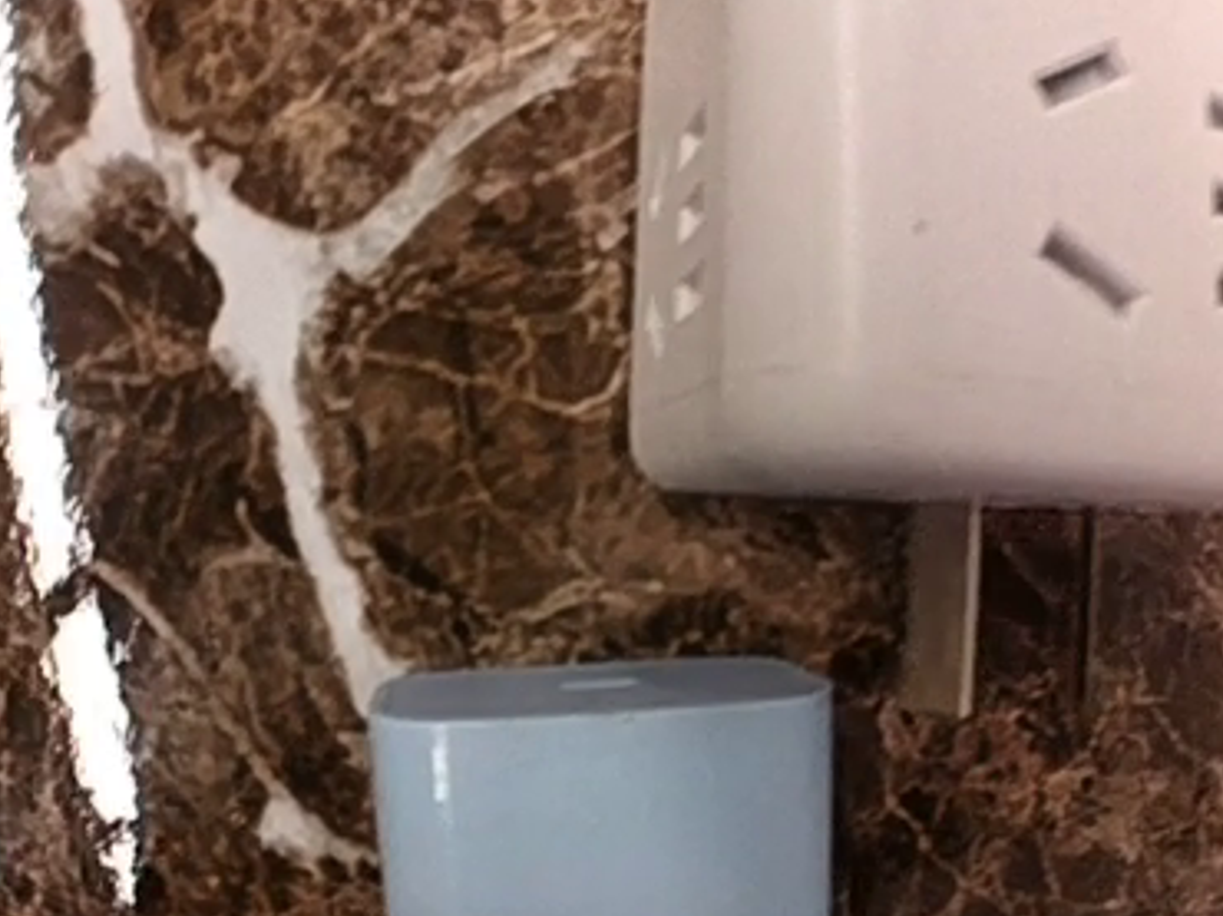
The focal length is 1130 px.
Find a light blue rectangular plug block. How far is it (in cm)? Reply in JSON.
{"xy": [606, 831], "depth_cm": 9.2}
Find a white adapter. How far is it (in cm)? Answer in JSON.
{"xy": [1026, 203], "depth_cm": 6.6}
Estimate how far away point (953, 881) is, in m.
0.127
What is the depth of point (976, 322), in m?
0.066
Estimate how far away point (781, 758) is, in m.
0.095
